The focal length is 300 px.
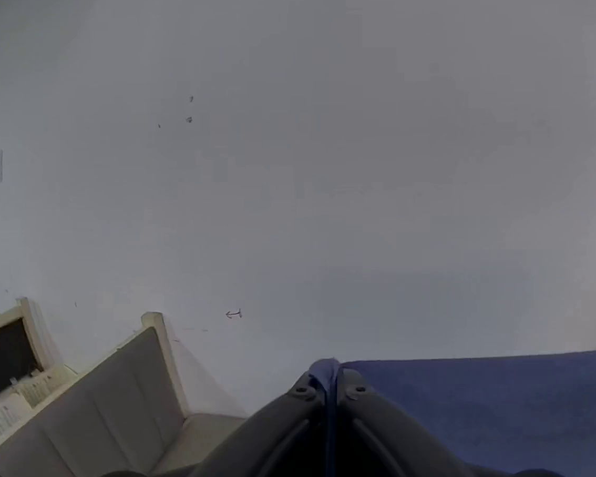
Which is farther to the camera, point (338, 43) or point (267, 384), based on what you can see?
point (267, 384)

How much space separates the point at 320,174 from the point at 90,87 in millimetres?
854

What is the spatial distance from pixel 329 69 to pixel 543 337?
948 mm

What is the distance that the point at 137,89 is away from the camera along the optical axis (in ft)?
2.466

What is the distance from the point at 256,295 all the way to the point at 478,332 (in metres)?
0.615

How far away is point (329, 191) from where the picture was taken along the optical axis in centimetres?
70.1

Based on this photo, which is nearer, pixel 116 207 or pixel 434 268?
pixel 434 268

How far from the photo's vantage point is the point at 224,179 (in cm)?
74.7

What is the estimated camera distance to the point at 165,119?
750 mm

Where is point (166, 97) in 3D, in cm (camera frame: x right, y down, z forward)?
(-37.6, -39.6, 73.8)

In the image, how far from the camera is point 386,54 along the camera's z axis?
1.994 feet

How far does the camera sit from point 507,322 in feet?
2.167

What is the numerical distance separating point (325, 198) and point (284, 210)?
104 mm

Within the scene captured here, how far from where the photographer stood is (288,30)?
0.641 m

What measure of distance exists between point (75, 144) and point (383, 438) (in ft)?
3.846

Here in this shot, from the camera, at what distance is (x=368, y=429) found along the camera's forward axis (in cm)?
6.7

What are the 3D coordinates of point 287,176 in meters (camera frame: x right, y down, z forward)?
(-0.027, -0.150, 0.714)

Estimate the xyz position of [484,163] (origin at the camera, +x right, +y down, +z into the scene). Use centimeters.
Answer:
(44.1, -18.6, 60.8)

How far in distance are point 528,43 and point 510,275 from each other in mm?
629

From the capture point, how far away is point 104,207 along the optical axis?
2.775 feet

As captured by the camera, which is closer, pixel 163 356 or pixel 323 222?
pixel 323 222
